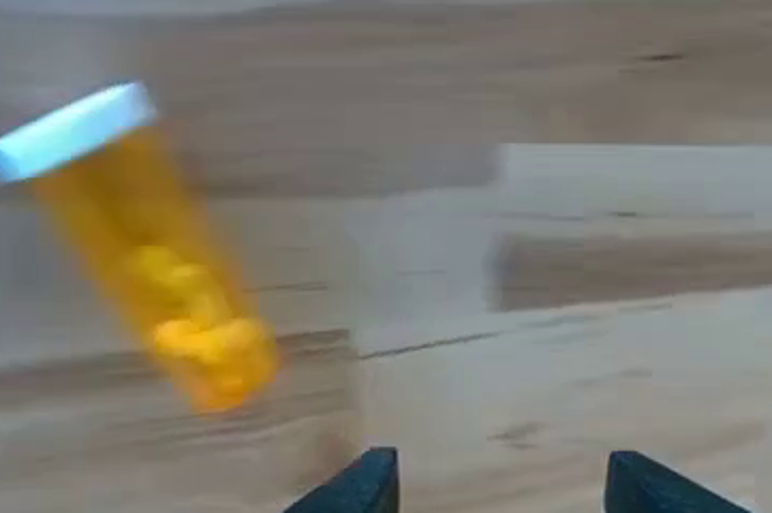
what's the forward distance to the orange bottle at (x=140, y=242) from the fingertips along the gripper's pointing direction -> 1.8 in.
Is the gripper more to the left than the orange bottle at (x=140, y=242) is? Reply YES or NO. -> NO.
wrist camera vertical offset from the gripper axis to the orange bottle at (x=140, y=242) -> 1.2 in up.
